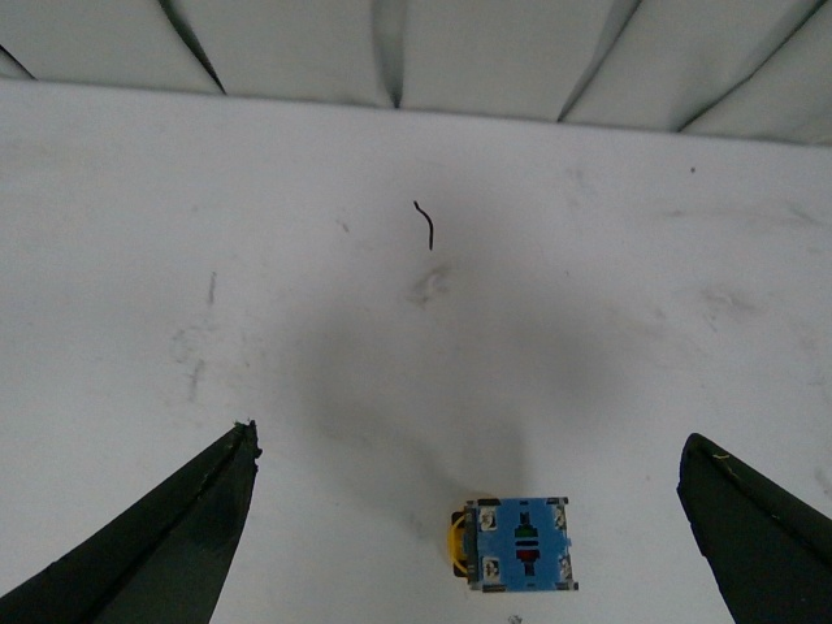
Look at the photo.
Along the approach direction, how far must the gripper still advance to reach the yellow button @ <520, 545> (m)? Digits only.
0.033
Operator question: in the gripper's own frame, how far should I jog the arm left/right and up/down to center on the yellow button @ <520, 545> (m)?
right 0.026; down 0.081
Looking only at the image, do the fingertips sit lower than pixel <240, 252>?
yes
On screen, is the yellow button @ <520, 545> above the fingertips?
no
